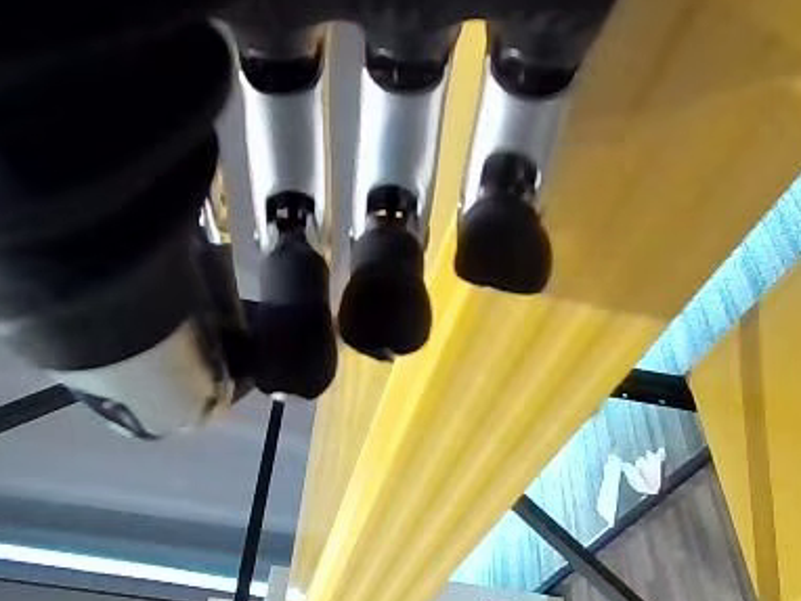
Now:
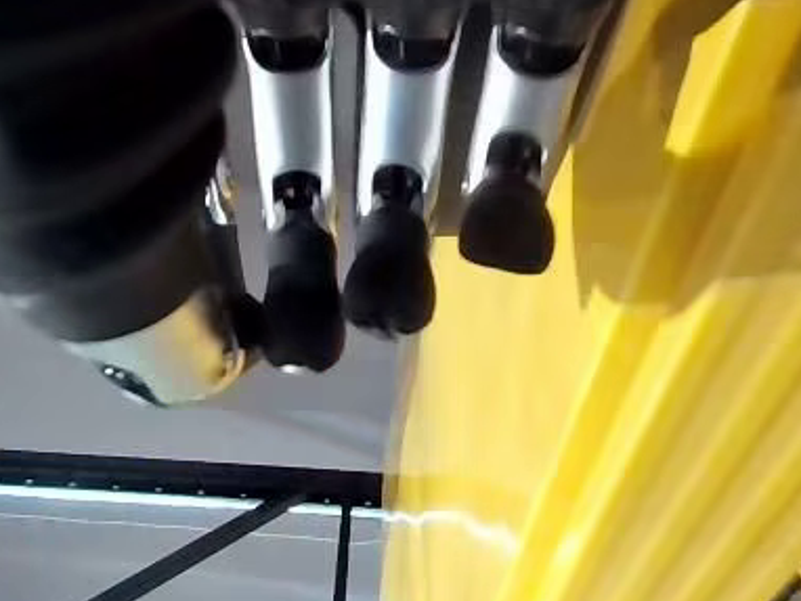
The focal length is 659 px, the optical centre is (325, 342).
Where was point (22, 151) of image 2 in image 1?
on the gripper
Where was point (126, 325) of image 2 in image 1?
on the gripper
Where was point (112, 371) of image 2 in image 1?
on the gripper
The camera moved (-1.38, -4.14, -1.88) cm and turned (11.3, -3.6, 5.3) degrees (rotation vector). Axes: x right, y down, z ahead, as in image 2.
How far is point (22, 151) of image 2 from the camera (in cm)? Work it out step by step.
In image 1: it moves with the camera, so can't triangulate
Estimated depth ≈ 5.8 cm
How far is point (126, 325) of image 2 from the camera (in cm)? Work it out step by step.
In image 1: it moves with the camera, so can't triangulate
Estimated depth ≈ 7.7 cm
